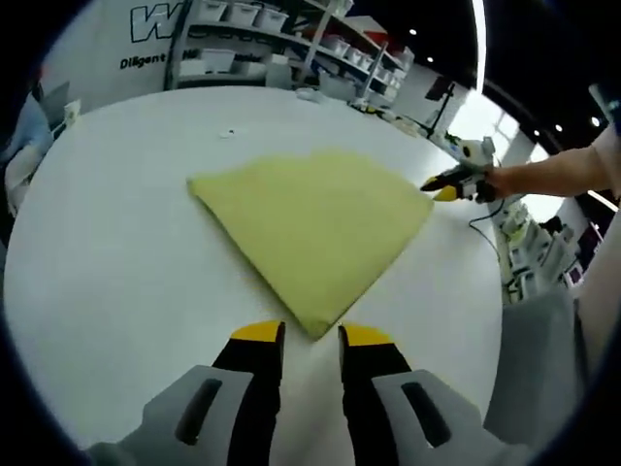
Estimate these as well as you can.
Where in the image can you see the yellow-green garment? column 315, row 218
